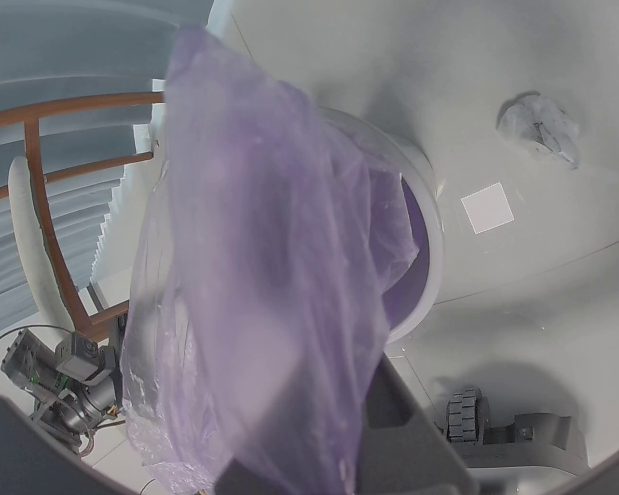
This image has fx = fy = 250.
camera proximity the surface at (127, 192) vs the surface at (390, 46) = surface at (390, 46)
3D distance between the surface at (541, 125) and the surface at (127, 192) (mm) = 1333
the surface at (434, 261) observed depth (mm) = 163
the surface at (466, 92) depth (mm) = 263
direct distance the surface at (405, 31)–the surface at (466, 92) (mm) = 135
